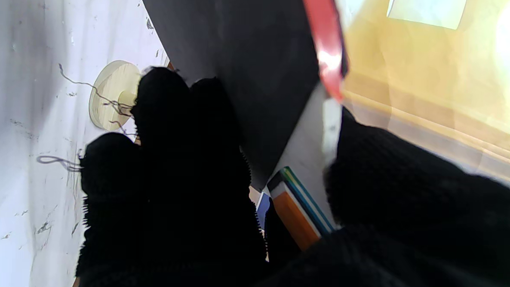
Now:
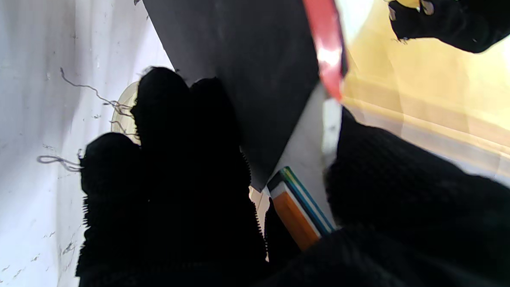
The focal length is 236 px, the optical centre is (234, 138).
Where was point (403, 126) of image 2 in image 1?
[390, 119]
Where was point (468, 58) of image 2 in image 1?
[459, 54]
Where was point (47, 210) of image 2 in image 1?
[18, 188]
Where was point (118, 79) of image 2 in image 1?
[96, 56]
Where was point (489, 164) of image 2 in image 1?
[471, 159]
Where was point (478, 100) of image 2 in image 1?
[466, 97]
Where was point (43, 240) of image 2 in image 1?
[14, 218]
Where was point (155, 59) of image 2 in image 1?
[139, 35]
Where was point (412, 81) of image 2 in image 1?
[402, 75]
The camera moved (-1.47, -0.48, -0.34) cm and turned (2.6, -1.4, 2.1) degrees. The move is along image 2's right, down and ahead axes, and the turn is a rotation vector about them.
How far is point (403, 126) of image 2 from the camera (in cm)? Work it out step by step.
Same point in image 1: (390, 119)
Lens distortion: small
Without the rotation = (390, 119) rotated by (-2.6, 1.4, -2.1) degrees = (397, 124)
Disparity in x = 397 - 403 = -6 px, too small to triangulate
Estimated depth: about 50.5 cm
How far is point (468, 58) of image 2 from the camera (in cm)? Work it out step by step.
Same point in image 1: (459, 54)
Lens distortion: too large to triangulate
Estimated depth: about 52.4 cm
